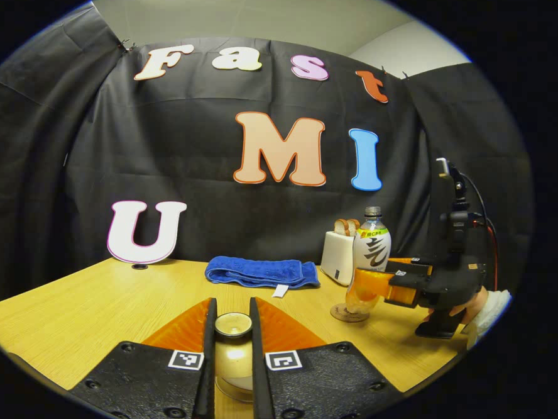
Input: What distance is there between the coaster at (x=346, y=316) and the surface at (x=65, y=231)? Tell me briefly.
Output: I'd say 94.6 cm.
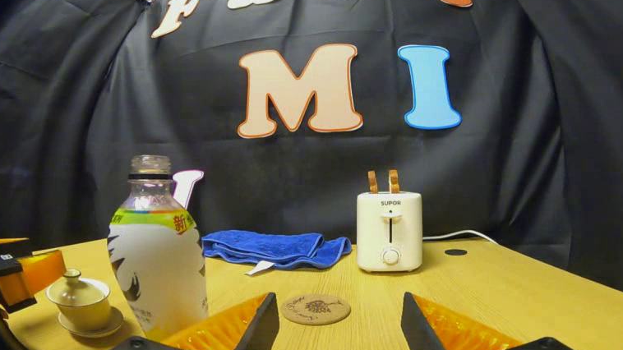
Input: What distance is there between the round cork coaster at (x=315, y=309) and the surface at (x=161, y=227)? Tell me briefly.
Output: I'd say 23.7 cm.
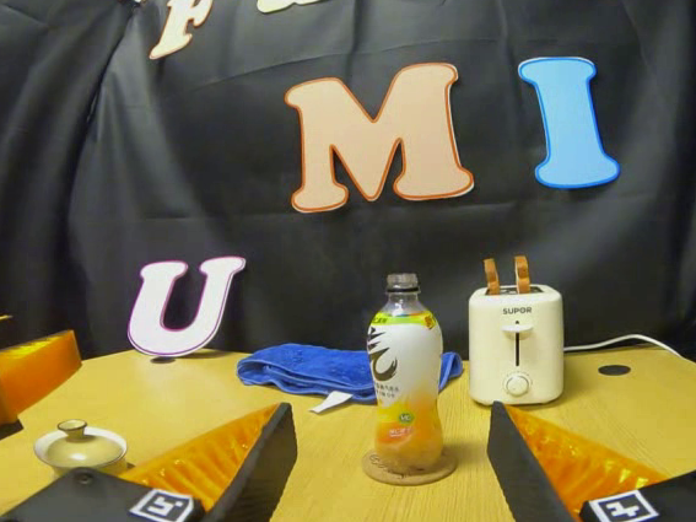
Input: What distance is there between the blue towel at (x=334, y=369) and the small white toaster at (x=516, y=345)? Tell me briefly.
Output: I'd say 26.1 cm.
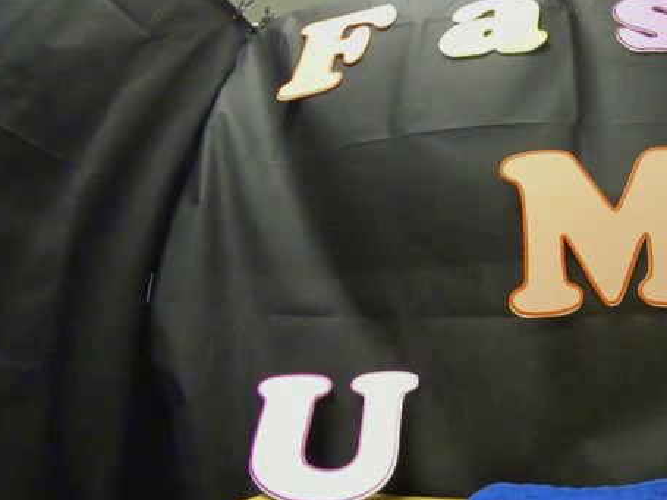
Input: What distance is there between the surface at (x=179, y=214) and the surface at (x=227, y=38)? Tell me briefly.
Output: I'd say 61.7 cm.
